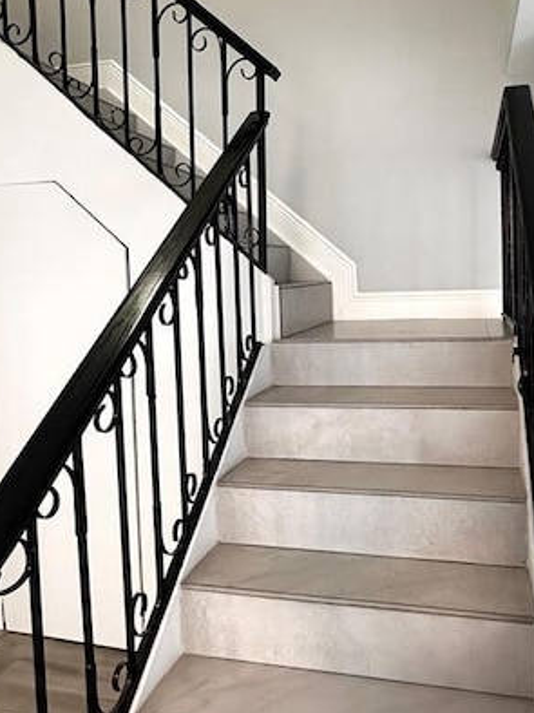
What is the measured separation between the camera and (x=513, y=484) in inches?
78.1

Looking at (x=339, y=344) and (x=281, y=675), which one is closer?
(x=281, y=675)

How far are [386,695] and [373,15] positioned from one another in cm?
324

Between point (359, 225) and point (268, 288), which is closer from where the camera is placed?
point (268, 288)

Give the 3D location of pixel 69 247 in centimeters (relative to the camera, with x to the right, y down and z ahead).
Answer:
(-78, -44, 293)

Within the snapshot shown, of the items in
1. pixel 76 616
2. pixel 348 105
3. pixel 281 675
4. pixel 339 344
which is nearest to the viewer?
pixel 281 675

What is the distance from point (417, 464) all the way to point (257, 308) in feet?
2.77

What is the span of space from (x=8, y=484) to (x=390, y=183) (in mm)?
2939

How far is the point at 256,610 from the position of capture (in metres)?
1.85

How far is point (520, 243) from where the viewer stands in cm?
220

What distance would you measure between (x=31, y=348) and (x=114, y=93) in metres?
1.84

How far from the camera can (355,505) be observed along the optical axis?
201 centimetres

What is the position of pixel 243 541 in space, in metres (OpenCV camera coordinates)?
(-0.06, 0.54, 2.13)

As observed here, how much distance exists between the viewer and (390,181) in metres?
3.76

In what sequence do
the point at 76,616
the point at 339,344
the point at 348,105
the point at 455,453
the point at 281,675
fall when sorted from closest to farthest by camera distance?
the point at 281,675
the point at 455,453
the point at 339,344
the point at 76,616
the point at 348,105

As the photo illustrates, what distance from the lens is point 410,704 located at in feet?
5.40

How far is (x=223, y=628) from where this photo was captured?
1.88 meters

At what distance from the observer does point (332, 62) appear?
12.4 feet

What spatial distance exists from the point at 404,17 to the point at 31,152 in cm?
201

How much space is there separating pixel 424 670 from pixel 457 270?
241 cm

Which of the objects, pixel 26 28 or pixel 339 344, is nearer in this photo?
pixel 339 344

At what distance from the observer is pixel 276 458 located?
2.34 meters

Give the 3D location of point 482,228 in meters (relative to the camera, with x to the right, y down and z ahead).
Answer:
(1.12, -0.66, 3.66)
